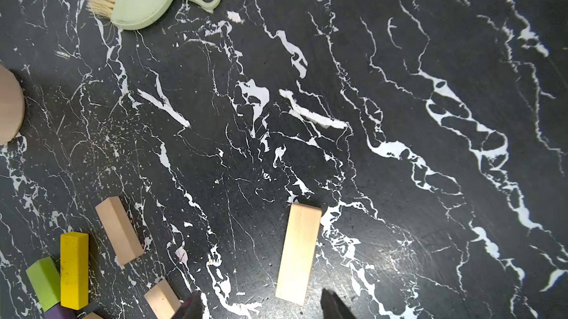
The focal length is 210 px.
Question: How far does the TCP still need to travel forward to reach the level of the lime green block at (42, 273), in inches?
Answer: 5.6 inches

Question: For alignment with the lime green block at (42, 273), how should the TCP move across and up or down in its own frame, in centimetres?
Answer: Left 30.3 centimetres / down 14.8 centimetres

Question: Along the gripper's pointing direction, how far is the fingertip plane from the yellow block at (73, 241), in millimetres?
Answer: 148 millimetres

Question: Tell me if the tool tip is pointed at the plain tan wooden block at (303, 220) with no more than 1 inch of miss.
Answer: No

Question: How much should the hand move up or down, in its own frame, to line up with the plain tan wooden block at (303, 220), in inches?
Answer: Down 1.4 inches

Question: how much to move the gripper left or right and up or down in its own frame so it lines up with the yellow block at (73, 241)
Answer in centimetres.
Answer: Left 24.5 centimetres / down 10.1 centimetres

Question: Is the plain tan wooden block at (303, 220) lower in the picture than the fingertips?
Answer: No

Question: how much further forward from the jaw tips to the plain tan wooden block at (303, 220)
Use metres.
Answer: 0.105 metres

